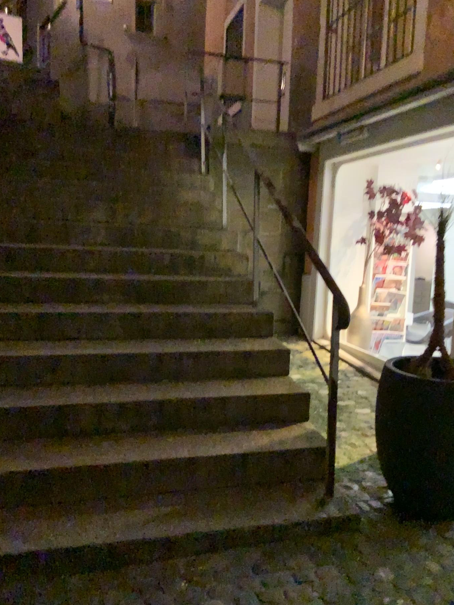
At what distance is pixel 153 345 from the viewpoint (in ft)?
9.95

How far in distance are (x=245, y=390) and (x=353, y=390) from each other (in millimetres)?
1400

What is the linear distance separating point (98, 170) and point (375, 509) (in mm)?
3643

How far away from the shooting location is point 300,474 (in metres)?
2.51

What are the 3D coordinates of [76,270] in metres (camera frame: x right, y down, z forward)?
(-1.00, -0.21, 3.50)

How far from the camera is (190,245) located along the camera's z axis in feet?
12.8

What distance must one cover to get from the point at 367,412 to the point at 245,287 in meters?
1.18

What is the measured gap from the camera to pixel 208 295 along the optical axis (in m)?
3.52

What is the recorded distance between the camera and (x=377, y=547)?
2.15 meters

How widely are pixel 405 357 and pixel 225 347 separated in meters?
1.04

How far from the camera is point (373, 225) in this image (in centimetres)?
464

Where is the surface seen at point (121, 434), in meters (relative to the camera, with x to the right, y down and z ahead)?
(-0.50, 0.63, 2.51)

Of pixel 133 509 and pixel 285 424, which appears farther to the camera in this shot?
pixel 285 424

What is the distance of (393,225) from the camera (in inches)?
179

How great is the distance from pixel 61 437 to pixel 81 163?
10.1 feet

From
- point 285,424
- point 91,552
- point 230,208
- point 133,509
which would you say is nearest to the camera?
point 91,552

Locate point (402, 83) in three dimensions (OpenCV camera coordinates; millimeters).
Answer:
(1225, -1526, 3669)

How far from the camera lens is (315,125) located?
4.87 meters

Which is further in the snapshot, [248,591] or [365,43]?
[365,43]

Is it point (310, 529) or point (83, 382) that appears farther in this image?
point (83, 382)

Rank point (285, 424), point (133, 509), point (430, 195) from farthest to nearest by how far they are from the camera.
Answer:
point (285, 424), point (430, 195), point (133, 509)

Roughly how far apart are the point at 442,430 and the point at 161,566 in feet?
4.19

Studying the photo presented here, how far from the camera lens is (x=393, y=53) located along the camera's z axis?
419cm
